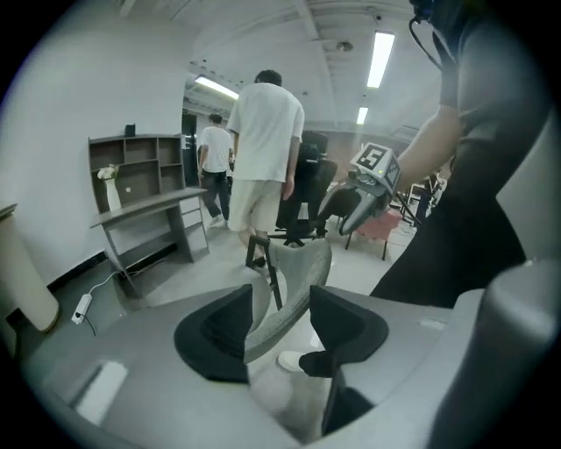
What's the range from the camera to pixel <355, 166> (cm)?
25.6
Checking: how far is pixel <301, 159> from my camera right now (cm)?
94.4
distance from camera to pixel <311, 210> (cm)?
115.2
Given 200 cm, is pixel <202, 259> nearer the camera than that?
Yes
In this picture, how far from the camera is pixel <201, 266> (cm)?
122.6
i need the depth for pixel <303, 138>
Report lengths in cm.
88.3
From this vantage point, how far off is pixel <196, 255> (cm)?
128.9
